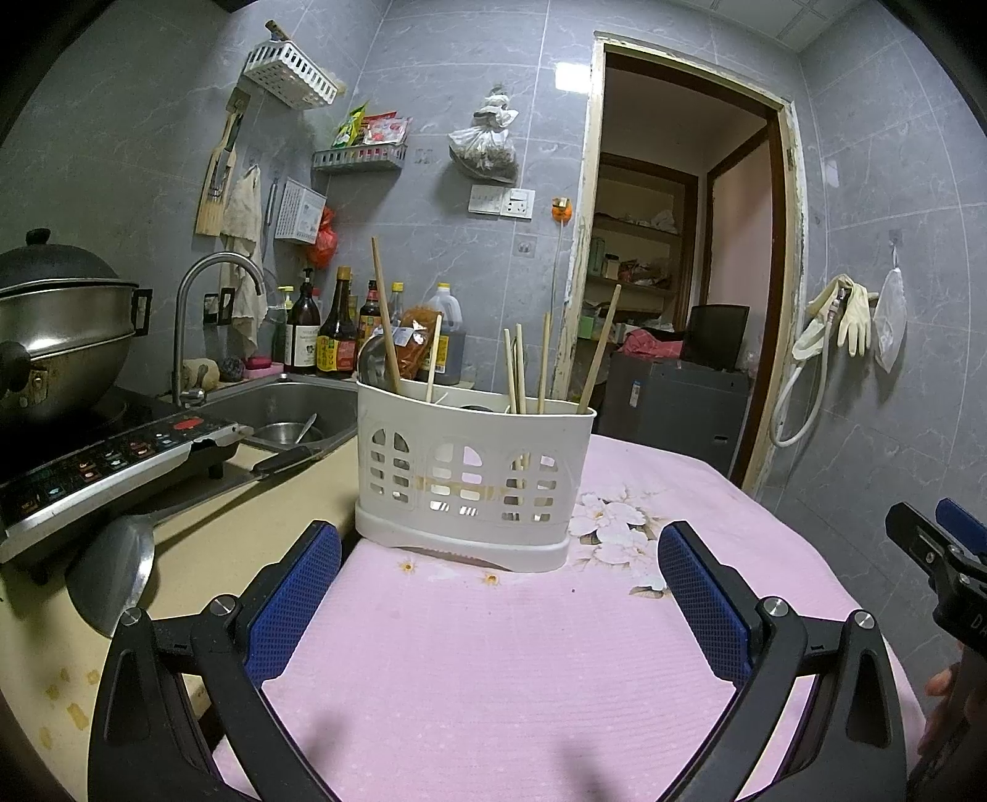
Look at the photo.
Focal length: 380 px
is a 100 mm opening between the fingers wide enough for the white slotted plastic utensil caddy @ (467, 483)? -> No.
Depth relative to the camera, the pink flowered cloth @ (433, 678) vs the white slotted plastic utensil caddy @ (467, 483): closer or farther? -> Closer.
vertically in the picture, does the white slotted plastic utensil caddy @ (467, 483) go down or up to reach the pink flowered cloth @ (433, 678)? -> Down.
